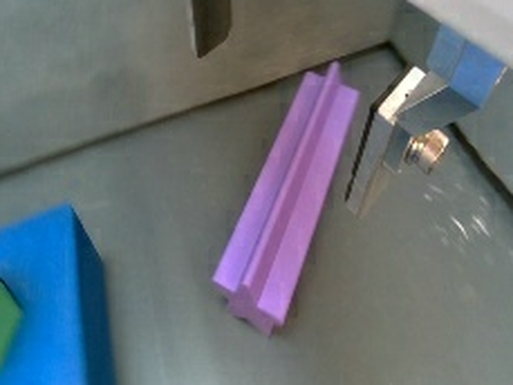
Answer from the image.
Q1. width of the long purple bar at (x=258, y=271)?
A1. 4.2 cm

